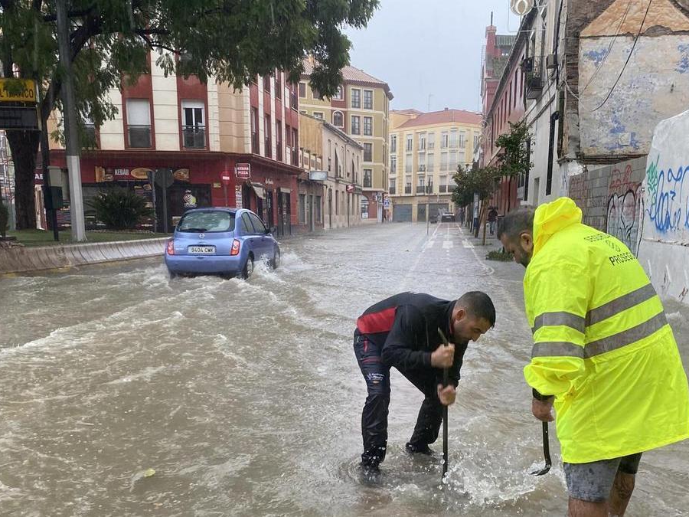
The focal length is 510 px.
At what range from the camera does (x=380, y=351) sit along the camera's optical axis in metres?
2.99

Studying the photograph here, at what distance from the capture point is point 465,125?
77300 millimetres

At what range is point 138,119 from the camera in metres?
25.3

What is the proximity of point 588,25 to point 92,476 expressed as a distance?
15.2 m

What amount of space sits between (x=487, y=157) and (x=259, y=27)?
98.3ft

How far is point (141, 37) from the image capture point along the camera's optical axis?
47.8ft

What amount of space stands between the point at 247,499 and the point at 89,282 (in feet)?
28.9

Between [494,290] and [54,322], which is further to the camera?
[494,290]

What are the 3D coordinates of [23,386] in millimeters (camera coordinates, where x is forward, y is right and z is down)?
(4598, -2829, 1128)

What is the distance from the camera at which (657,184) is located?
8.11 m

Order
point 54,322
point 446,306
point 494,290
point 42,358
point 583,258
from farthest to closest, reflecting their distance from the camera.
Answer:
point 494,290 > point 54,322 > point 42,358 > point 446,306 > point 583,258

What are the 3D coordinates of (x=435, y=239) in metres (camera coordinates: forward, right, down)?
(26.85, 4.82, -1.00)

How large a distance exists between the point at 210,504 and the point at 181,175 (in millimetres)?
24340

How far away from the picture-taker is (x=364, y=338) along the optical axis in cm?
304

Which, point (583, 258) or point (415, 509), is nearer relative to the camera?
point (583, 258)

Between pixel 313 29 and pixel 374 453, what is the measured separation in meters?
11.0

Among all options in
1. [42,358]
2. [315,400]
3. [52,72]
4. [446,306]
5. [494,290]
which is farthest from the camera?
[52,72]

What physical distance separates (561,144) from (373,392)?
44.2ft

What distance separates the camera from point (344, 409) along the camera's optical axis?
13.7 feet

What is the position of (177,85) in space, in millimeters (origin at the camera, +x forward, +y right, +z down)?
(24968, -8056, -8347)

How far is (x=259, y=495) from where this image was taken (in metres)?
2.96

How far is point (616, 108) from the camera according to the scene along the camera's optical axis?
1353 cm

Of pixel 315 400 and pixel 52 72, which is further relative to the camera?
pixel 52 72
